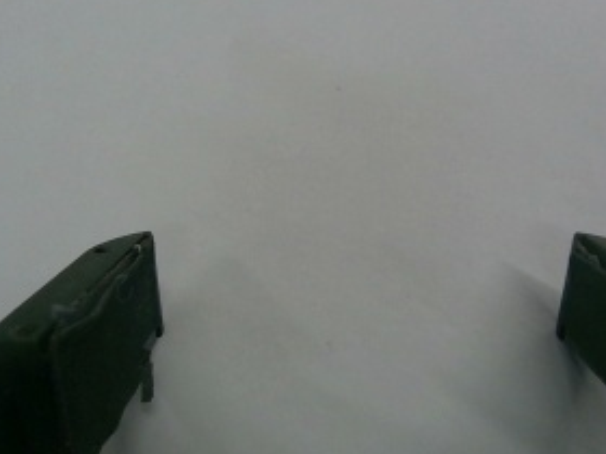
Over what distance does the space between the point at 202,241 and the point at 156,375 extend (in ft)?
0.106

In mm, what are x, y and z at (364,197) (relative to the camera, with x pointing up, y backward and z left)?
(7, -120, -16)

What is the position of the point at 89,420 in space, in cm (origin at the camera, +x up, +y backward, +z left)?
(-2.6, -6.5, 2.9)

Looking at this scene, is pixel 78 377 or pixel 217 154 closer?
pixel 78 377

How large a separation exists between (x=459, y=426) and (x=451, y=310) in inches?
0.98

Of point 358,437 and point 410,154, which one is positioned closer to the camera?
point 358,437

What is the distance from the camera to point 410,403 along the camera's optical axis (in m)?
0.099

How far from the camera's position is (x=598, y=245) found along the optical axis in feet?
0.265

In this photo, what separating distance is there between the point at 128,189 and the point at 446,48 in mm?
102

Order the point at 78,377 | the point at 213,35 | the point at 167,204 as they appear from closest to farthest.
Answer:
the point at 78,377, the point at 167,204, the point at 213,35

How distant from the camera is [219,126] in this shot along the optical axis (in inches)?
5.13

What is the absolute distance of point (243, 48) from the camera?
0.471 ft

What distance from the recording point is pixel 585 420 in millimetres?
97

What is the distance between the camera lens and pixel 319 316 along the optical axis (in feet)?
0.351

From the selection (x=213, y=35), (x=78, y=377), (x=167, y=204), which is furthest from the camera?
(x=213, y=35)

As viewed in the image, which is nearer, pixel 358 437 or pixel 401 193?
pixel 358 437

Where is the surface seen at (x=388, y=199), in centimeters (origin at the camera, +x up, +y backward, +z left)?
(0.7, -11.9, -2.2)

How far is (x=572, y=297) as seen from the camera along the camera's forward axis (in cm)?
8.5

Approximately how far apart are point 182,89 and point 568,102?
0.112 metres

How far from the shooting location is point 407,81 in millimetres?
137

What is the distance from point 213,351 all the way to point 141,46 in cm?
9.7

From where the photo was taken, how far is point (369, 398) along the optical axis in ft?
0.326

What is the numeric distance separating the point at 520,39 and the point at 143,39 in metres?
0.117
